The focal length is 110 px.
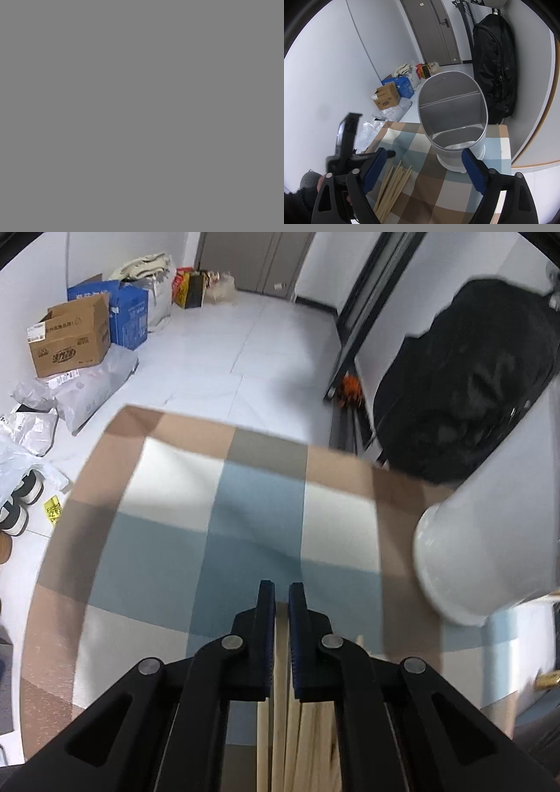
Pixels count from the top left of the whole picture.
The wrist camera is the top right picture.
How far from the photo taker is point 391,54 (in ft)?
4.468

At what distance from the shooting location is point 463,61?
194.6cm

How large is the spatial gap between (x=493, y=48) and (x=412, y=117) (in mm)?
972

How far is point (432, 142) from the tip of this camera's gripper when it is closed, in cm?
2.6

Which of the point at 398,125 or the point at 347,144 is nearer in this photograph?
the point at 347,144

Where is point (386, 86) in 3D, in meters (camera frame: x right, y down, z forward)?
(-0.455, -0.387, 1.138)

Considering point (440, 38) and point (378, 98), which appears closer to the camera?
point (378, 98)

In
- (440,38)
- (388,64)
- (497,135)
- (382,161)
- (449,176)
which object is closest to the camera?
(382,161)

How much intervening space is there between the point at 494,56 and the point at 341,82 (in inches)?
46.05

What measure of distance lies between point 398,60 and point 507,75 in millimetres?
1700

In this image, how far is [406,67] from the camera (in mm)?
1286

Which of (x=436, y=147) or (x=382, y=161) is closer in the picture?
(x=382, y=161)

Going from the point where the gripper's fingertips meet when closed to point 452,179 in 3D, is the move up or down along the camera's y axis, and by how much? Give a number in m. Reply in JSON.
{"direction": "down", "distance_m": 0.091}

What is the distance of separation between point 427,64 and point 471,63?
991mm

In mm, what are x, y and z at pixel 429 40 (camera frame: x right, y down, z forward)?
(104, -1727, 1836)

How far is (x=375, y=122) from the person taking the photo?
105.2cm

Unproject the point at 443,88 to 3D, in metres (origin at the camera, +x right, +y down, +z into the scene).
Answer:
(0.034, -0.056, 0.186)

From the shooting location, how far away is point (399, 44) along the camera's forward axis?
1.520 meters

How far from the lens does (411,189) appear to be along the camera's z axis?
201 millimetres

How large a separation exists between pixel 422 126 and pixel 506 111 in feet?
1.143

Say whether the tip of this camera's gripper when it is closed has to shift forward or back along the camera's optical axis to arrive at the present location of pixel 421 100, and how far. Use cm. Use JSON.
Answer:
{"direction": "forward", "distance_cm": 4.9}

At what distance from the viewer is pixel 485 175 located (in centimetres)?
6.2

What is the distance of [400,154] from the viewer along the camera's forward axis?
28.5 cm

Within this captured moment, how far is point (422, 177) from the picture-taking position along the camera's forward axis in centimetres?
21.8

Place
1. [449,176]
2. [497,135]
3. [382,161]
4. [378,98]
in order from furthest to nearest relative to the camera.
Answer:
[378,98]
[497,135]
[449,176]
[382,161]

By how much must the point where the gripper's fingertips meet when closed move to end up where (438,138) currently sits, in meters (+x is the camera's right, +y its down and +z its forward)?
(0.020, -0.006, 0.033)

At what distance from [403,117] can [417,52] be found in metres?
1.783
